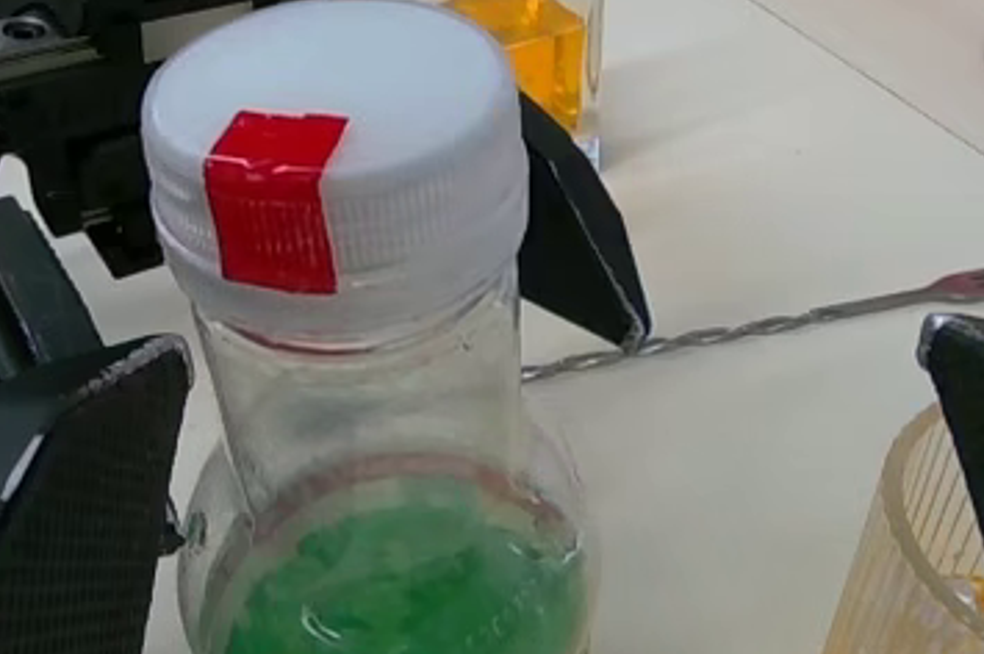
Give your best guess for how wide the white cap is. Tell me briefly.
Around 35 millimetres, I'd say.
